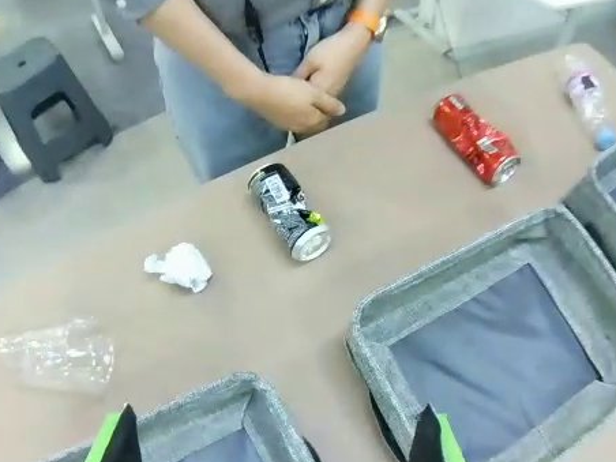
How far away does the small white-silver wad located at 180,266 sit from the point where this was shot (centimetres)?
roughly 51.9 centimetres
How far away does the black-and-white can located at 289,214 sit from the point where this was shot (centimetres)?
roughly 53.3 centimetres
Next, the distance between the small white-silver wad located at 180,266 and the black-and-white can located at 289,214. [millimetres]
roughly 131 millimetres
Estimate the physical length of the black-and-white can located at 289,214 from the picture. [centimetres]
roughly 11.9 centimetres
